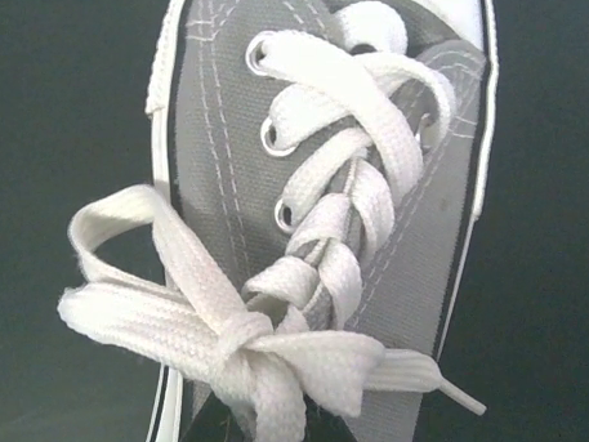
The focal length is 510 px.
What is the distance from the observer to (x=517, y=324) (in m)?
0.222

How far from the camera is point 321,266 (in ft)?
0.269

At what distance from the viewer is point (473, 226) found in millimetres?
234

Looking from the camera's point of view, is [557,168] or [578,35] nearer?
[557,168]

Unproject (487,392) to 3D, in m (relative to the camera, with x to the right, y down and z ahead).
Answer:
(0.080, 0.071, 0.213)

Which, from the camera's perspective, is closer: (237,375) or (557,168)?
(237,375)

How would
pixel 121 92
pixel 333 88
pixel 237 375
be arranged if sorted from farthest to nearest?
pixel 121 92, pixel 333 88, pixel 237 375

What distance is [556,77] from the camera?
0.260 m

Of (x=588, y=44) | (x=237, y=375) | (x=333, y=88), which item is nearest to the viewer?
(x=237, y=375)

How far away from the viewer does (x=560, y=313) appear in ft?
0.737

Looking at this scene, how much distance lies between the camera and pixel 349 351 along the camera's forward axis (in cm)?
7.8

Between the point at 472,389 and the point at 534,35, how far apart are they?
17.9 centimetres

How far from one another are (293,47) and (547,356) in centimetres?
18.8

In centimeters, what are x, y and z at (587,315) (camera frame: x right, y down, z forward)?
(12.5, 4.1, 22.5)

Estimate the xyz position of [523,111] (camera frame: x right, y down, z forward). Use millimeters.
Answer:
(110, -53, 253)

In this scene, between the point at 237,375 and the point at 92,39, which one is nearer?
the point at 237,375

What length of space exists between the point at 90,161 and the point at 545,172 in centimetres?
21.4

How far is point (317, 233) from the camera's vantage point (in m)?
0.084

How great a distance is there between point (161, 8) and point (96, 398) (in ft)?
0.641

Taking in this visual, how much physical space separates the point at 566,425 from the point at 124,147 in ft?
0.744

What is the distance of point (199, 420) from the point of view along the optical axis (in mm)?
75

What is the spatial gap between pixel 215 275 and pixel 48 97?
0.209 metres

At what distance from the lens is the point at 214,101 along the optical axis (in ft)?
0.320
